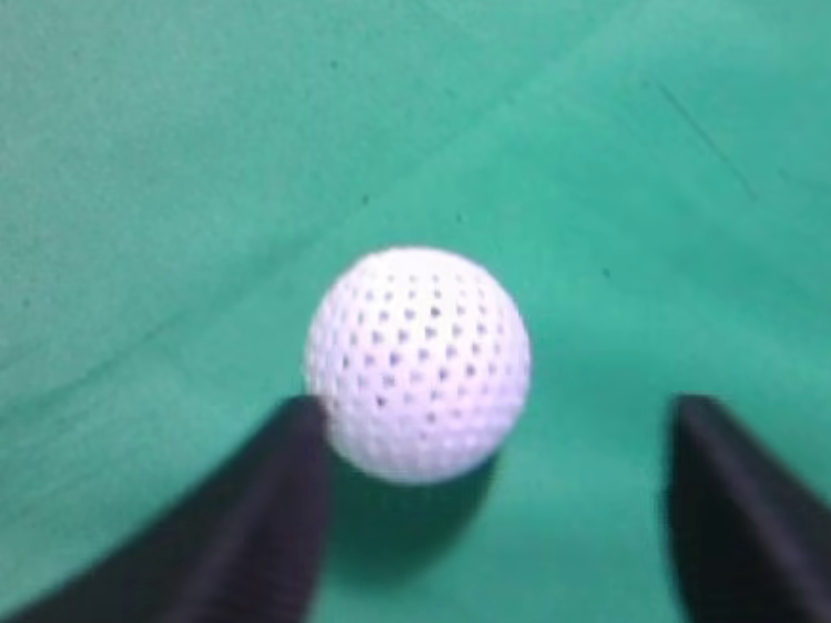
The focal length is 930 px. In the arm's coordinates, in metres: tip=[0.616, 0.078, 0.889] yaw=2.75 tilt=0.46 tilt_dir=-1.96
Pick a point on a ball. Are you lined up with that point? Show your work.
Ball: pixel (418, 364)
Going straight down, the gripper lands at: (502, 428)
Offset right in the picture ≈ -0.014 m
Offset up in the picture ≈ 0.010 m
Picture right, in the arm's axes = (cos(yaw), sin(yaw)) = (cos(2.75), sin(2.75)) = (-0.924, 0.382)
Picture up, in the arm's axes = (-sin(yaw), cos(yaw)) = (-0.382, -0.924)
Move = offset right × picture right + offset up × picture up = -0.014 × (-0.924, 0.382) + 0.010 × (-0.382, -0.924) = (0.009, -0.015) m
Target = tip + move = (0.616, 0.078) + (0.009, -0.015) = (0.625, 0.063) m
Length of the move = √(0.009² + (-0.015)²) = 0.017 m
Lined up (within 0.02 m)? 0.017 < 0.02, so yes
